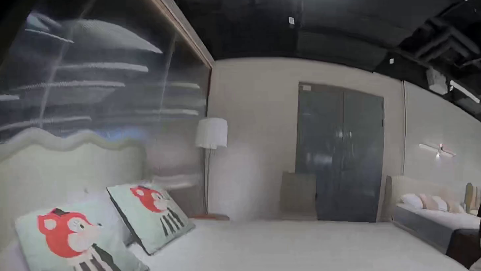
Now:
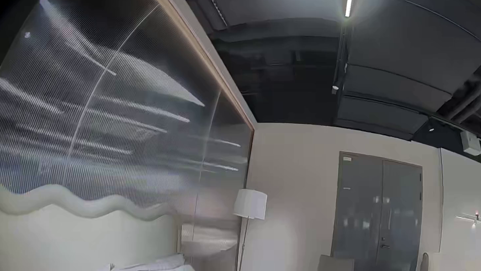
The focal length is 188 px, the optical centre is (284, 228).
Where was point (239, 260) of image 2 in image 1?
[207, 194]
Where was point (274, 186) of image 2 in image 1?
[235, 118]
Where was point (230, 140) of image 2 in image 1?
[188, 82]
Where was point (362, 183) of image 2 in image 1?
[323, 110]
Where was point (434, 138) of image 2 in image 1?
[398, 72]
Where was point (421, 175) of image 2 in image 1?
[383, 104]
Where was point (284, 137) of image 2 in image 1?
[243, 72]
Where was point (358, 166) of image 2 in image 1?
[318, 95]
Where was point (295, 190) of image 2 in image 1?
[255, 120]
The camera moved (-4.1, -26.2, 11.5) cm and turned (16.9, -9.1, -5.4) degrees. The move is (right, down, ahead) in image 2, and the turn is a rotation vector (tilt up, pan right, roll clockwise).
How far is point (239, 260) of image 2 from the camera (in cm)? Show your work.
Same point in image 1: (207, 194)
Lens distortion: too large to triangulate
Estimated depth ≈ 275.0 cm
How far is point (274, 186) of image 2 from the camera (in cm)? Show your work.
Same point in image 1: (235, 118)
Lens distortion: too large to triangulate
Estimated depth ≈ 275.3 cm
